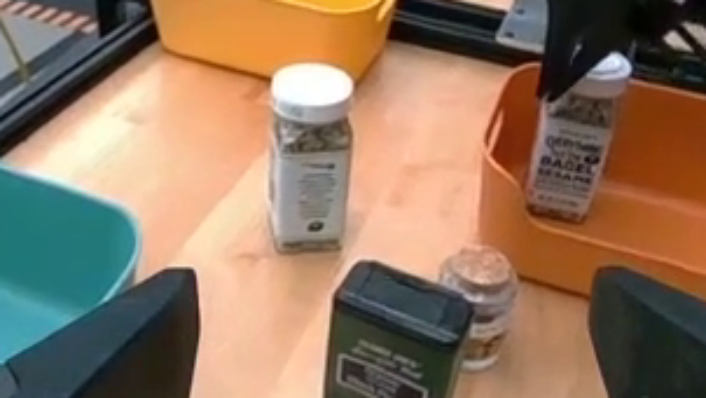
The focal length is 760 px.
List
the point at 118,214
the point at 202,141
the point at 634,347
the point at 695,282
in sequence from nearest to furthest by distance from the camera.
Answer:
the point at 634,347, the point at 118,214, the point at 695,282, the point at 202,141

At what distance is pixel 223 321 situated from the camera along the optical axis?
41.4 cm

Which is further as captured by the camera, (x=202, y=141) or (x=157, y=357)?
(x=202, y=141)

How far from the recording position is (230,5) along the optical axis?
0.580 m

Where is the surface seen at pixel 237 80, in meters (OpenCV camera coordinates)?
(-0.095, -0.097, 0.614)

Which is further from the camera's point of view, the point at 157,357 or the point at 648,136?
the point at 648,136

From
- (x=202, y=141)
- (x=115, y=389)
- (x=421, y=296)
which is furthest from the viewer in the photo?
(x=202, y=141)

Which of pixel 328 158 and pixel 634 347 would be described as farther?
pixel 328 158

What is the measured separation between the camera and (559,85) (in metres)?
0.421

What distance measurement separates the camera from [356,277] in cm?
33.5

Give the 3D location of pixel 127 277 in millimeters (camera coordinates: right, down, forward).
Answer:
(-99, 34, 329)

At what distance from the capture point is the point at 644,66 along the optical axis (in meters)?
0.659

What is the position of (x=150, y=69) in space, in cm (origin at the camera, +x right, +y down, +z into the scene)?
(-16.9, -10.8, 62.0)

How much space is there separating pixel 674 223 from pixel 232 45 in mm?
353

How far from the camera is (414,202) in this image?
1.676 ft

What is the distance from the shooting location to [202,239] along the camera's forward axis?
0.464 metres

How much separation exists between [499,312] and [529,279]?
83 mm

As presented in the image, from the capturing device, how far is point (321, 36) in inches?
22.56

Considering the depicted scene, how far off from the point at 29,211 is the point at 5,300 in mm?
60

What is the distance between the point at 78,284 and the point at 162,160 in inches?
5.99

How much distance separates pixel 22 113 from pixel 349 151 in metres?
0.253

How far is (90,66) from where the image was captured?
1.931 feet

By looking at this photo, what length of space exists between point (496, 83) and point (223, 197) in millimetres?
274
